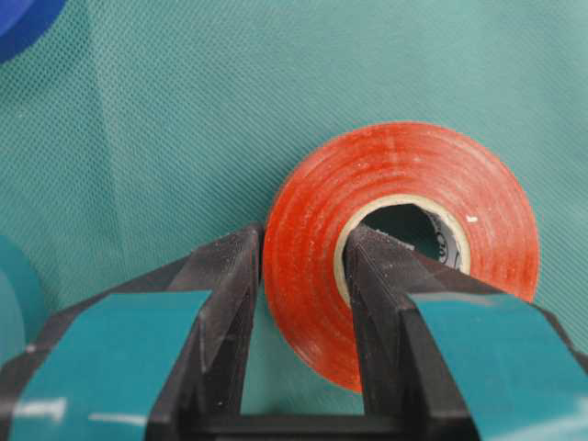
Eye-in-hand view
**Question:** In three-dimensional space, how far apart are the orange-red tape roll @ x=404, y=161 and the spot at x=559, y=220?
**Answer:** 2.9 inches.

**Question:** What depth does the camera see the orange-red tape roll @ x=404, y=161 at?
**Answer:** 5.7 inches.

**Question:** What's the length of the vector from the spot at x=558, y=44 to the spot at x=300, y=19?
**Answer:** 3.2 inches.

